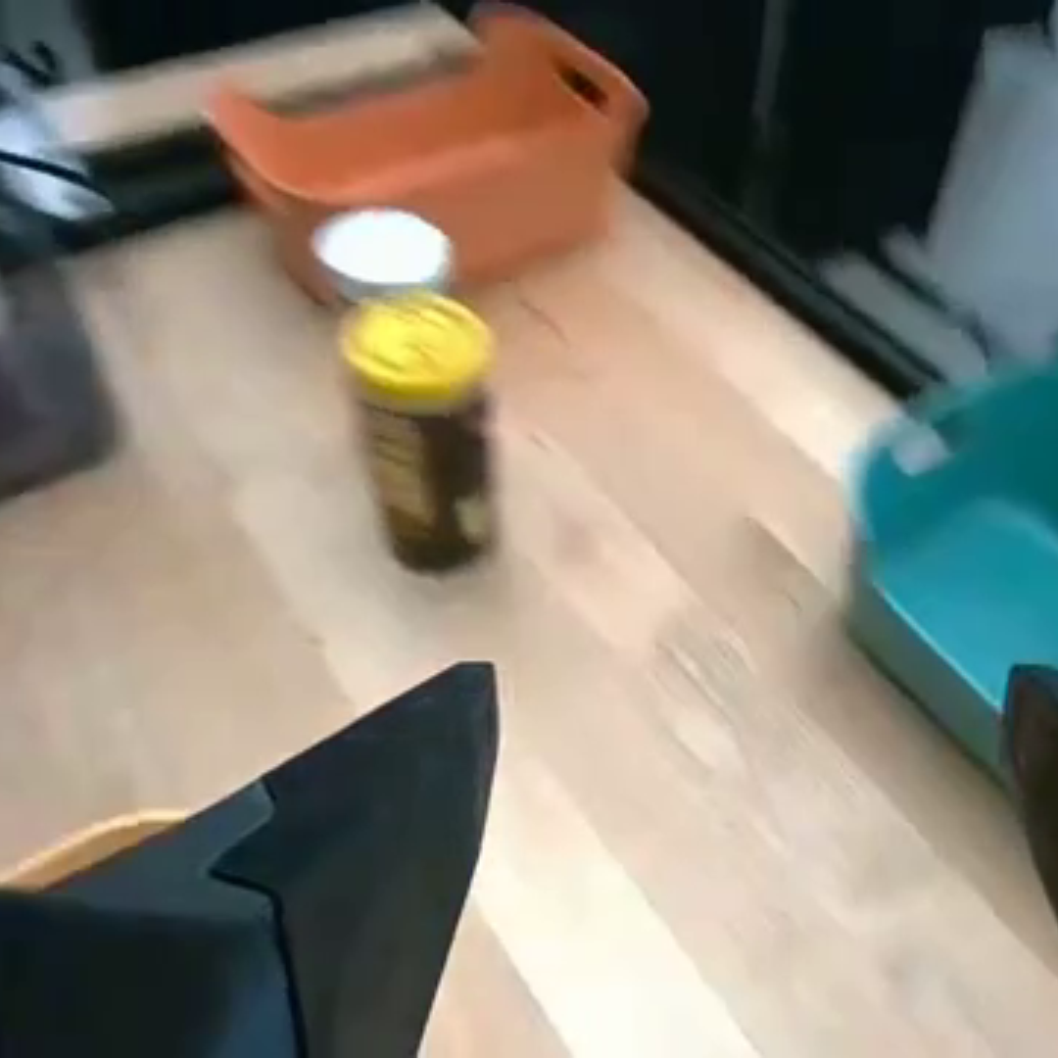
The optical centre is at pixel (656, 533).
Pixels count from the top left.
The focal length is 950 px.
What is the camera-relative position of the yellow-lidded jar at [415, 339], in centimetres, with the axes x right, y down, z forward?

(-8.5, -6.7, 32.8)

